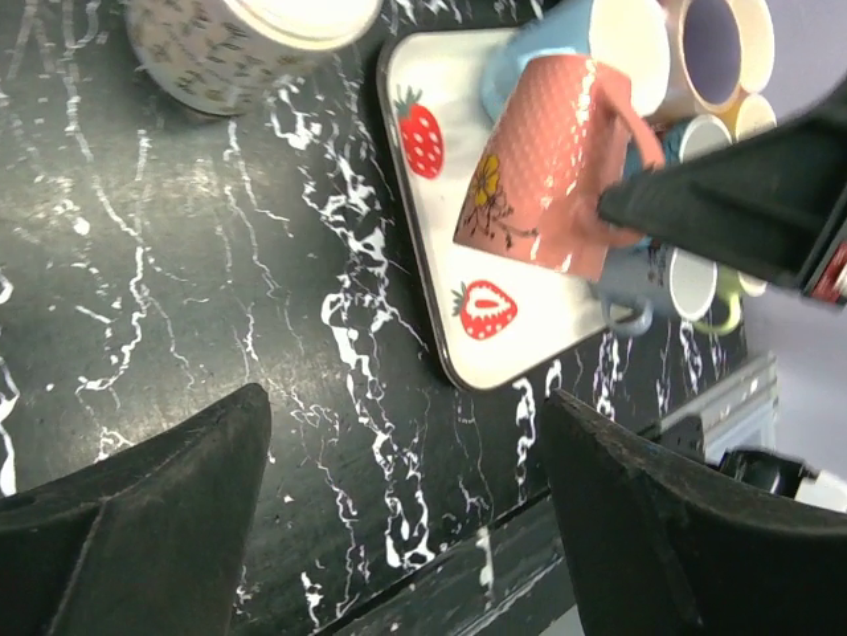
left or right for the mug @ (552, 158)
Going by the photo, right.

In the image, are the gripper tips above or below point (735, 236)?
In the image, the gripper tips are below point (735, 236).

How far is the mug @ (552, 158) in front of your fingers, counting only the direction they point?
Close to 0.147 metres.

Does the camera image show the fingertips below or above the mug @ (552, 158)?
The fingertips appear below the mug @ (552, 158) in the camera image.

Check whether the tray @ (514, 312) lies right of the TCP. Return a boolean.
True

